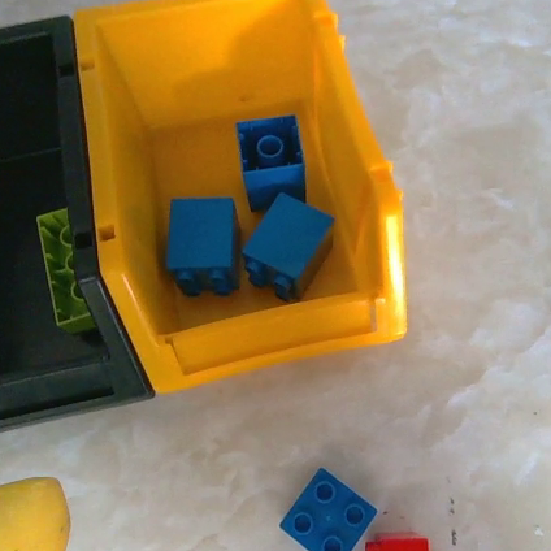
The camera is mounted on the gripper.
- To tow the yellow bin near 178,68 toward the nearer side edge of the picture, do you pull it left?
- Yes.
- If something is placed just left of the blue lego near 204,233 in the picture, is it on the side of the blue lego near 204,233 that faces the small blue brick near 329,519?
- No.
- Using the usual image convention with the origin at the top-left corner, which has a smaller row index: the blue lego near 204,233 or the small blue brick near 329,519?
- The blue lego.
